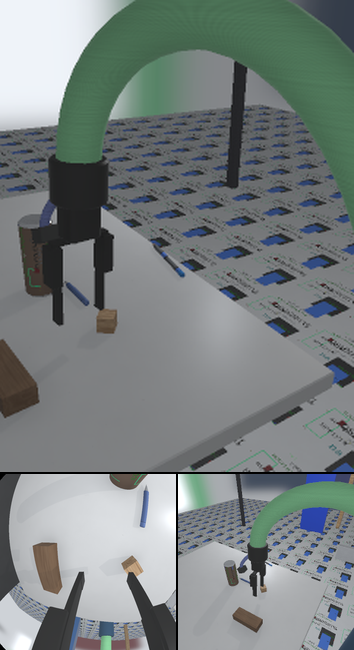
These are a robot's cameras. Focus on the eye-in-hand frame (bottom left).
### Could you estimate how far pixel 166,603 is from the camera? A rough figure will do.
About 100 centimetres.

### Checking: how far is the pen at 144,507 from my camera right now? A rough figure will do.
8 centimetres, roughly.

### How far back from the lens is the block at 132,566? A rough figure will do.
I'd estimate 11 centimetres.

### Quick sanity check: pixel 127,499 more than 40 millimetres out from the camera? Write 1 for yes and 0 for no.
1

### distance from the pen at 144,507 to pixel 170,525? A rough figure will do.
Approximately 8 centimetres.

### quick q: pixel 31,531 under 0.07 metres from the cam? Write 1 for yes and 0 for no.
0

